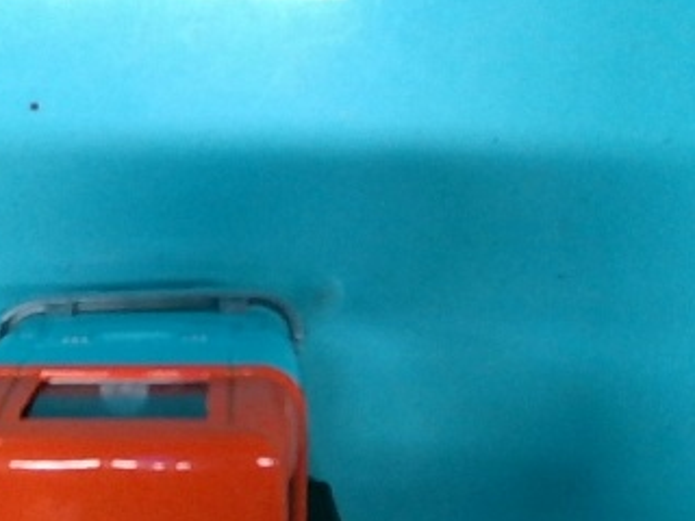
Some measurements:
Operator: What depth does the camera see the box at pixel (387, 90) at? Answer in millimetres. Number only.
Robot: 148
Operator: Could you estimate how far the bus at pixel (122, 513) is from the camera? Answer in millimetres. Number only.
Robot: 101
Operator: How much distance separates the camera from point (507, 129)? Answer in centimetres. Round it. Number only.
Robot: 15
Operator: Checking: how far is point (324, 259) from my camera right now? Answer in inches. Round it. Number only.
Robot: 6
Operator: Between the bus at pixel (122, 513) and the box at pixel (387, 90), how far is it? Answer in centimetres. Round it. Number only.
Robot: 8
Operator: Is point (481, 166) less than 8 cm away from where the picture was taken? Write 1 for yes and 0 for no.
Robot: 0
